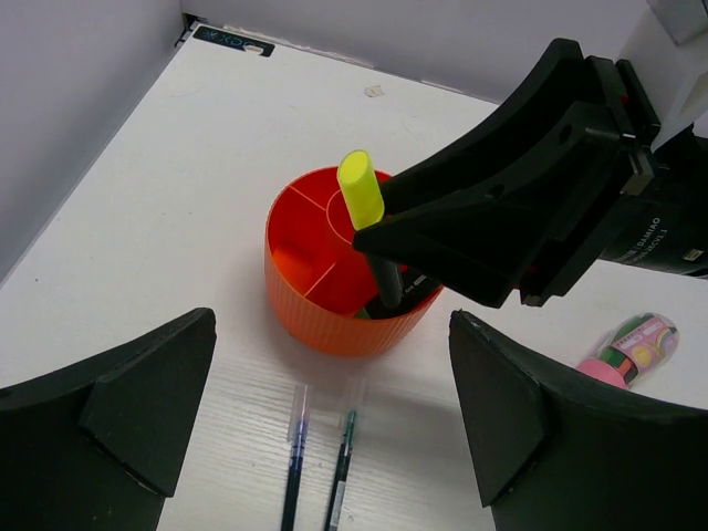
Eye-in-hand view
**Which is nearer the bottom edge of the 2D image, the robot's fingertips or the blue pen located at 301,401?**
the blue pen located at 301,401

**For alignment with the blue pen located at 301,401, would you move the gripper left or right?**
left

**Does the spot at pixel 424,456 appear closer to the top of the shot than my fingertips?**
no

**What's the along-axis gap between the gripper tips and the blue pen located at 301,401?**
2.4 in

